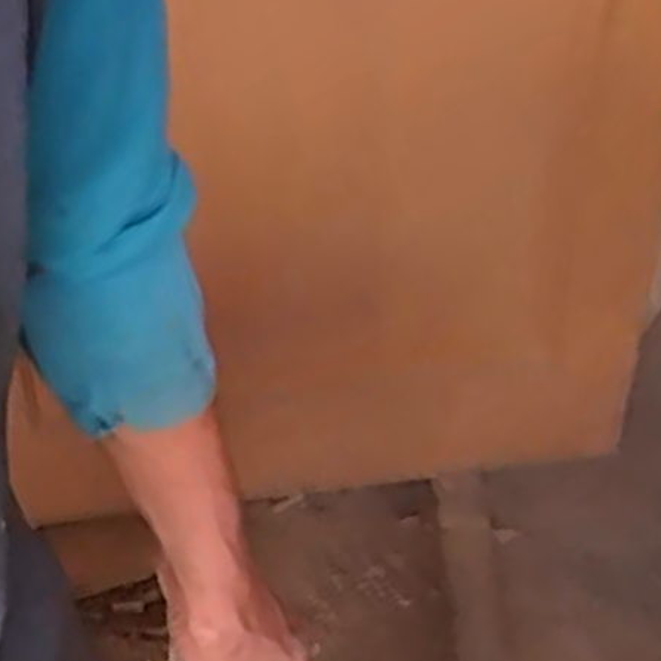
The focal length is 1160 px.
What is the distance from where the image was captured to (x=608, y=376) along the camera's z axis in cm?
135.5

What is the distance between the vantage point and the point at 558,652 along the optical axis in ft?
4.639

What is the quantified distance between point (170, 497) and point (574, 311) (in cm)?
92.0

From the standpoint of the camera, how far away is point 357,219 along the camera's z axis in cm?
156.2

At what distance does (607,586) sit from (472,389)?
0.348 meters

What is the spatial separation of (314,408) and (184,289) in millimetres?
1125

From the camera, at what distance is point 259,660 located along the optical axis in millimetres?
589

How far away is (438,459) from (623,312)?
0.320 metres

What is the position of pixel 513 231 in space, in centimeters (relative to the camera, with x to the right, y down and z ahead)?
(21.7, -11.6, 141.5)

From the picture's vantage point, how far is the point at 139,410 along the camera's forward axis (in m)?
0.493

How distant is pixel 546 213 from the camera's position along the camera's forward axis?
1377 mm

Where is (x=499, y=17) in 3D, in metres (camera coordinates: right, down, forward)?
(0.193, -0.363, 1.391)

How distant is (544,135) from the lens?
53.56 inches

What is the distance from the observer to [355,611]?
1462 millimetres

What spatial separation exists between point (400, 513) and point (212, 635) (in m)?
0.955

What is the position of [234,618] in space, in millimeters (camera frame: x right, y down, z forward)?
(-49, 147, 579)

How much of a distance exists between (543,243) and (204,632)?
2.990ft

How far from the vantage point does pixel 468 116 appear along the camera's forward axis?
143.8 centimetres
